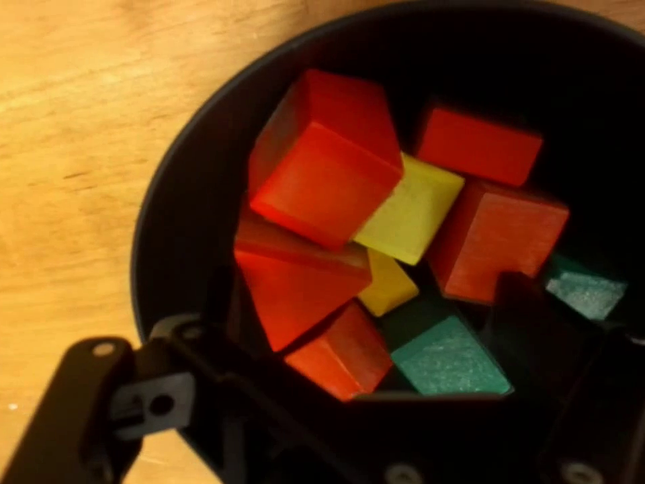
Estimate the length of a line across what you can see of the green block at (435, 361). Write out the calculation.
Physical span ~ 3.0 cm
Edge pixels: (409, 381), (474, 333)
Span in the image = sqrt((474 - 409)**2 + (381 - 333)**2) = 81 px
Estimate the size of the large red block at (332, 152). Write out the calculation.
Physical span ~ 5.4 cm
Edge pixels: (286, 226), (376, 83)
Span in the image = sqrt((376 - 286)**2 + (226 - 83)**2) = 169 px
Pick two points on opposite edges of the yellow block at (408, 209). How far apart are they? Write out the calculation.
Physical span ~ 3.2 cm
Edge pixels: (384, 253), (434, 166)
Span in the image = sqrt((434 - 384)**2 + (253 - 166)**2) = 100 px
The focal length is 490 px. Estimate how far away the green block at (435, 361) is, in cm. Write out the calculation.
Depth = focal length * physical span / span in the image = 490 * 3.0 / 81 = 18.1 cm
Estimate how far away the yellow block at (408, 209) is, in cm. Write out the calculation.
Depth = focal length * physical span / span in the image = 490 * 3.2 / 100 = 15.7 cm
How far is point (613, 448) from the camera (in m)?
0.073
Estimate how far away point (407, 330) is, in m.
0.181
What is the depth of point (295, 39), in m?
0.116
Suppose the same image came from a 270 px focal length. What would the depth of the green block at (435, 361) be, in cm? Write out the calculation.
Depth = focal length * physical span / span in the image = 270 * 3.0 / 81 = 10.0 cm
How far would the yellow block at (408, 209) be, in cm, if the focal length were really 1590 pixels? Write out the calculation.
Depth = focal length * physical span / span in the image = 1590 * 3.2 / 100 = 50.9 cm
